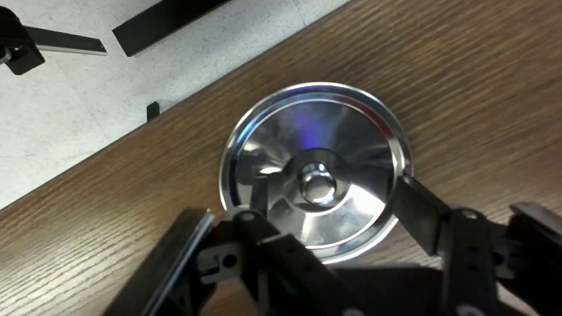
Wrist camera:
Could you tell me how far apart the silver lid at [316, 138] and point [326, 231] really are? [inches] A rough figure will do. 2
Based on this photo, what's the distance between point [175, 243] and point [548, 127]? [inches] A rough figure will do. 8
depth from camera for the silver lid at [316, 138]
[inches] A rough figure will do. 6
